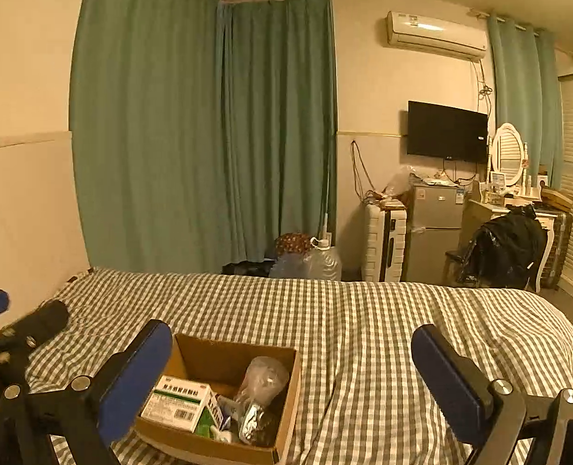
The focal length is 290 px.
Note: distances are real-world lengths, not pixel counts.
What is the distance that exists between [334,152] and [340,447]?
7.108 ft

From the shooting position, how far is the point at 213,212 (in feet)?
7.197

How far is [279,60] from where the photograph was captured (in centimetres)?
213.6

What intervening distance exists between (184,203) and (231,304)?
3.939 ft

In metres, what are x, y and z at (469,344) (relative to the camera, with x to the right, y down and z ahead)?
(0.376, 0.229, 0.471)

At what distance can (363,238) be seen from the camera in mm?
2148

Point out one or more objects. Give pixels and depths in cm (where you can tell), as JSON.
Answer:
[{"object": "water jug", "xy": [324, 261]}, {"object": "wall television", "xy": [447, 131], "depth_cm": 195.8}, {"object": "clear plastic cup", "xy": [262, 377]}, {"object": "checked bedcover", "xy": [387, 333], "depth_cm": 54.5}, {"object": "small fridge", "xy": [433, 233], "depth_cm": 186.6}]

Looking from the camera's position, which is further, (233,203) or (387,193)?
(233,203)

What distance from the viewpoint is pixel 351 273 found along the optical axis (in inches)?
95.46

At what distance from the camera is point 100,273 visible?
0.831m

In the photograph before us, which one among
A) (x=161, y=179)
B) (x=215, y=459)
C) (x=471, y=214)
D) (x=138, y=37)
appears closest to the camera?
(x=215, y=459)

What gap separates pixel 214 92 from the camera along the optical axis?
211.2 cm

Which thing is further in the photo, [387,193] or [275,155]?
[275,155]

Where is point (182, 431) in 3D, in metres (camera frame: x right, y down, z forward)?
(-0.127, 0.238, 0.268)

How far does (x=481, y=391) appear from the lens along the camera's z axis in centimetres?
5.9

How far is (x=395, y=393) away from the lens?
399 mm

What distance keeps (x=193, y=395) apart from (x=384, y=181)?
2195 mm

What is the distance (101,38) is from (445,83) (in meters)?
2.403
